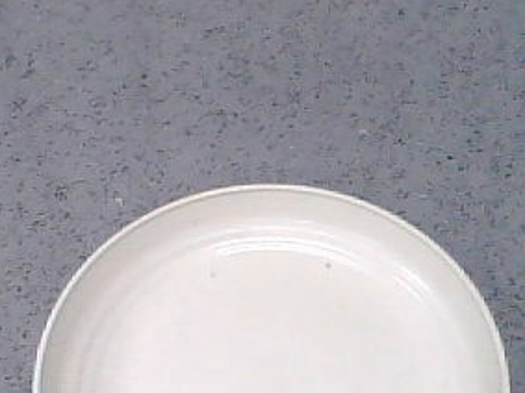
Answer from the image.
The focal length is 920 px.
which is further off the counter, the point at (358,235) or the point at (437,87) The point at (358,235).
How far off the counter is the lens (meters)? 0.365 m.
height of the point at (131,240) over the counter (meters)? 0.027 m.
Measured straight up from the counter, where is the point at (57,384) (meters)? 0.024 m.
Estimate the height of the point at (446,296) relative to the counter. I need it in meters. 0.022 m.
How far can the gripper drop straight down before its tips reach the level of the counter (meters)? 0.247 m.
